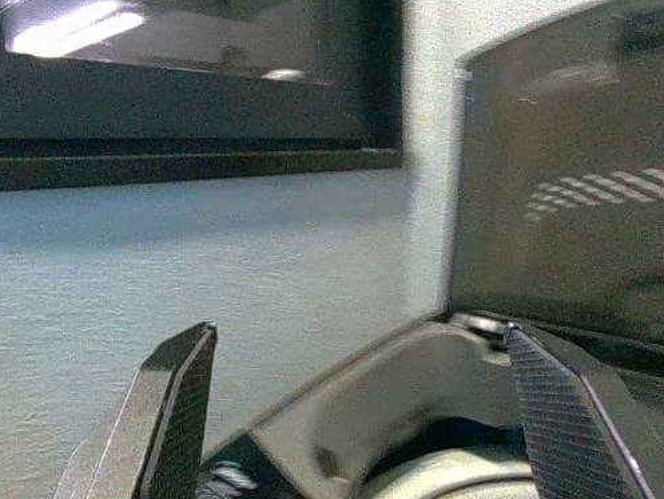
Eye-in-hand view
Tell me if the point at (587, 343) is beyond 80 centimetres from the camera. No.
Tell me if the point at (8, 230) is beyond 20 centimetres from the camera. Yes.
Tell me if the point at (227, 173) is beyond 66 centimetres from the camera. No.
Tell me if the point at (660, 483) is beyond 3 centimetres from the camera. Yes.
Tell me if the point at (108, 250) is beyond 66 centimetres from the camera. No.
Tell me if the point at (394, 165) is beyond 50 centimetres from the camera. Yes.
